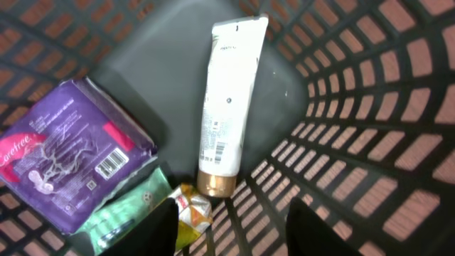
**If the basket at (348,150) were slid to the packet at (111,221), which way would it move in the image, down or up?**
Down.

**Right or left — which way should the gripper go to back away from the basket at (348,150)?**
Left.

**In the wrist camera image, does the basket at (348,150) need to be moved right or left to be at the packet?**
Left.

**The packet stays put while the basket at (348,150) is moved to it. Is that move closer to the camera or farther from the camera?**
Farther.

